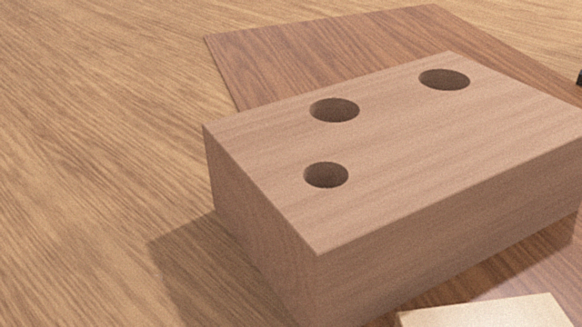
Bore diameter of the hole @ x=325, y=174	19 mm
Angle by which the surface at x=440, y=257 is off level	90 degrees
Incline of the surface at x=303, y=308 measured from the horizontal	90 degrees
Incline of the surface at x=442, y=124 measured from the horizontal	0 degrees
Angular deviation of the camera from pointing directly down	55 degrees
